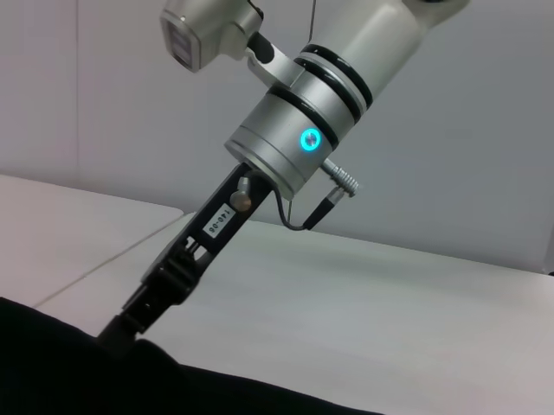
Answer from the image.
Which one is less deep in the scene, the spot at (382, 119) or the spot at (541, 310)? The spot at (541, 310)
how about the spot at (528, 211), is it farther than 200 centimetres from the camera Nope
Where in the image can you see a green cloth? Green cloth not visible
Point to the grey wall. (484, 129)
